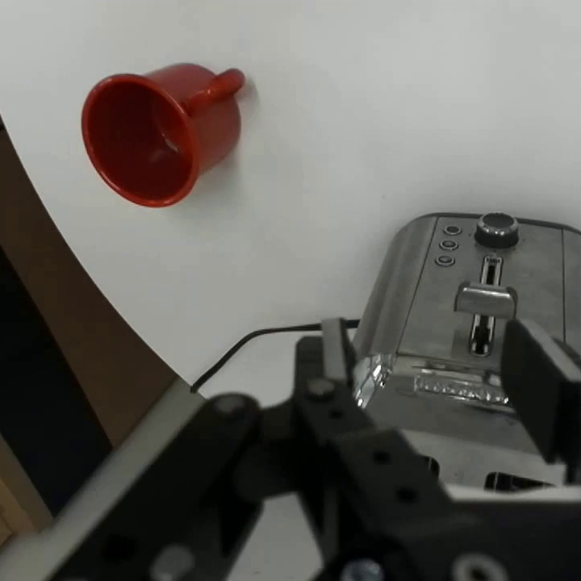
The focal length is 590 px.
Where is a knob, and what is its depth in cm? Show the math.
Pixel: (496, 235)
Edge pixels: (475, 230), (517, 230)
Size in the image = 517 - 475 = 42 px
Physical size ≈ 2.6 cm
Depth = focal length * physical size / size in the image = 590 * 2.6 / 42 = 36.5 cm
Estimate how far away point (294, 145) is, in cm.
46.0
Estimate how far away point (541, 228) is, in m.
0.40
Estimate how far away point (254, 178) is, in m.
0.49
